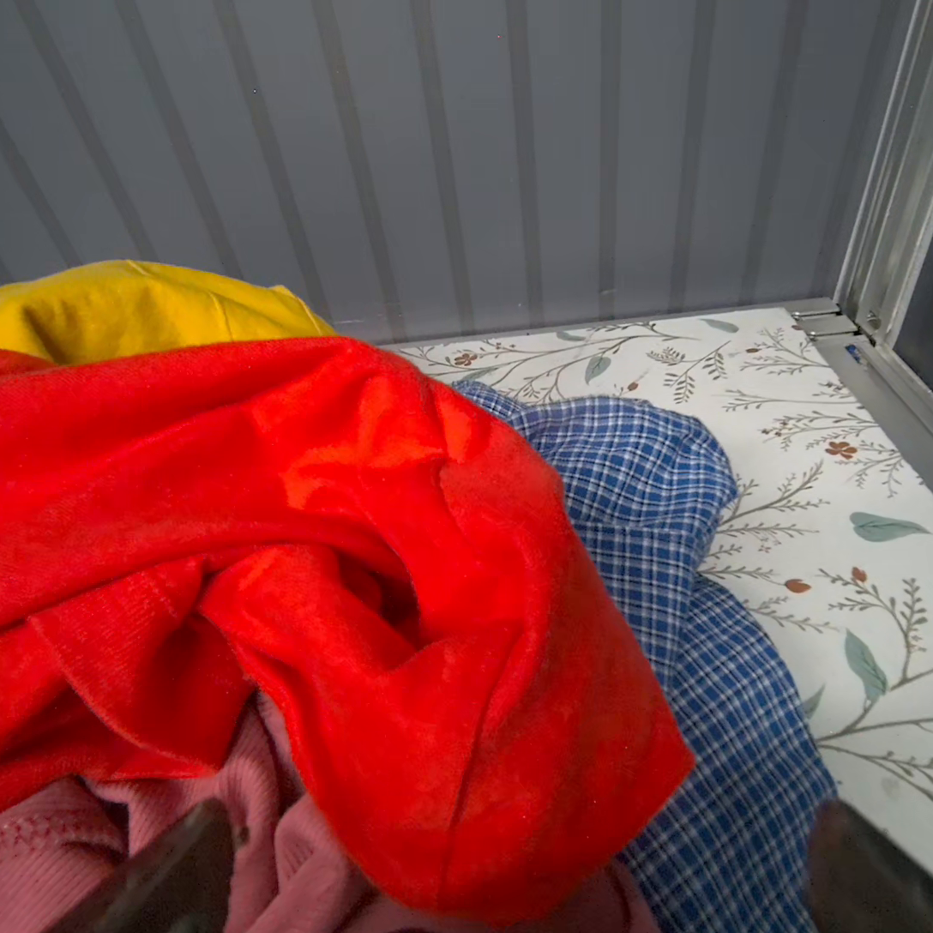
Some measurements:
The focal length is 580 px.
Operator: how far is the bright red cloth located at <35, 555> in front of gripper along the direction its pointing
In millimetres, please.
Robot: 39 mm
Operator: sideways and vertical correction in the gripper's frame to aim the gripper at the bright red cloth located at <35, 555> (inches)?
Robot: left by 3.9 in, then up by 1.0 in
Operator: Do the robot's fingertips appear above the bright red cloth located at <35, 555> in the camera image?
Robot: no
